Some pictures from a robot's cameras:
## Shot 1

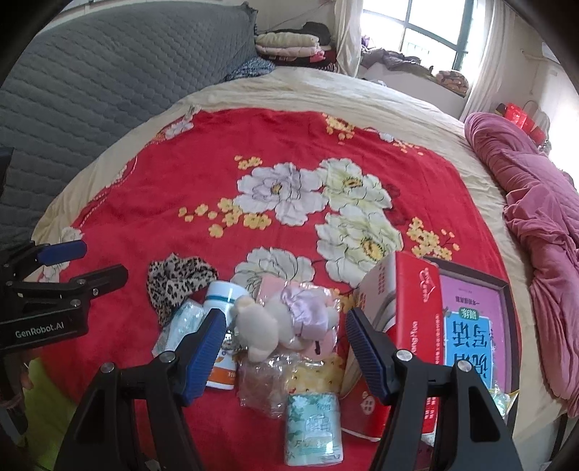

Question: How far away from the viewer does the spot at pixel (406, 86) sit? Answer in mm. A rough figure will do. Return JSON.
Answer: {"estimate_mm": 1801}

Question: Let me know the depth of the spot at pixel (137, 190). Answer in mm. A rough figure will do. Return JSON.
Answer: {"estimate_mm": 352}

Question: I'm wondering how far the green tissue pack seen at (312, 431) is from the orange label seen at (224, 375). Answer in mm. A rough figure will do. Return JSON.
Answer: {"estimate_mm": 97}

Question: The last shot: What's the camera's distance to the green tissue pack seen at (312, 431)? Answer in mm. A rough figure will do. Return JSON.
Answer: {"estimate_mm": 152}

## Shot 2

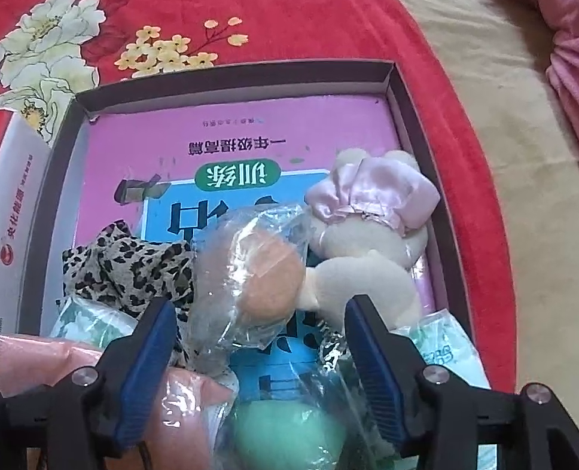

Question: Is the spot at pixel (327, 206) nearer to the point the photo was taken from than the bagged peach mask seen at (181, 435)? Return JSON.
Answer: {"estimate": false}

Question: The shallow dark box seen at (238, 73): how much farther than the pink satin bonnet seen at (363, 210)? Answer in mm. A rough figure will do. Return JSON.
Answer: {"estimate_mm": 50}

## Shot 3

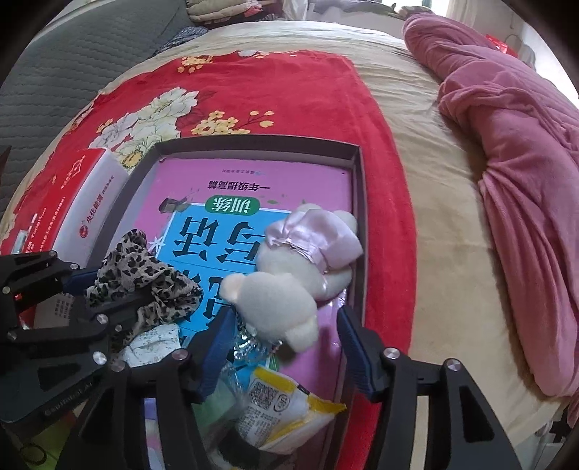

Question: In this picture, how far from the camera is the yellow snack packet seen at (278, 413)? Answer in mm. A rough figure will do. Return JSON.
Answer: {"estimate_mm": 99}

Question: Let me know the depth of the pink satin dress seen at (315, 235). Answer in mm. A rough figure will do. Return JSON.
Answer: {"estimate_mm": 134}

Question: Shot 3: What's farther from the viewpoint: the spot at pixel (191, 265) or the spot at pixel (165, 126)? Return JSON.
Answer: {"estimate": "spot at pixel (165, 126)"}

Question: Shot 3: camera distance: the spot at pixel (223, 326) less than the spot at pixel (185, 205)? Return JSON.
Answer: {"estimate": true}

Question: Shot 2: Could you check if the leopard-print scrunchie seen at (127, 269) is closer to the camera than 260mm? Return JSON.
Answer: {"estimate": true}

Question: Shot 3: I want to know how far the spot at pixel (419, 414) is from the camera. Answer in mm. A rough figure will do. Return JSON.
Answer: {"estimate_mm": 115}

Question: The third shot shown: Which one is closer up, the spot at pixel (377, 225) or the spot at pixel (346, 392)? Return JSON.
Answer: {"estimate": "spot at pixel (346, 392)"}

